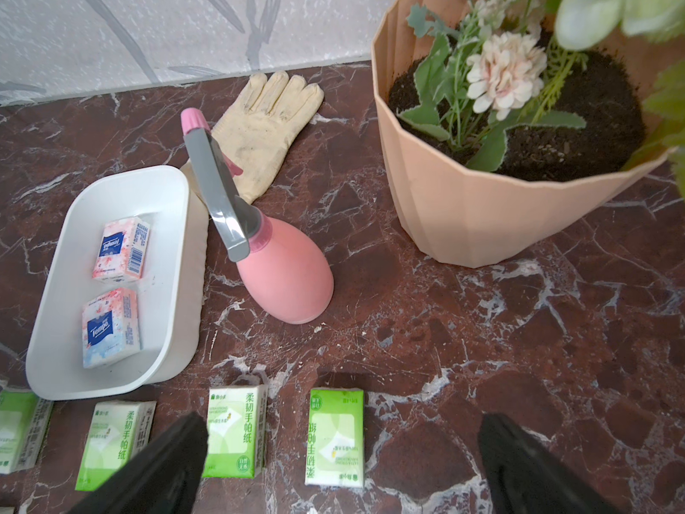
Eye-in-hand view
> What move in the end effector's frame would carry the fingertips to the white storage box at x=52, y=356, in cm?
32.0 left, then 14.2 down, then 17.2 forward
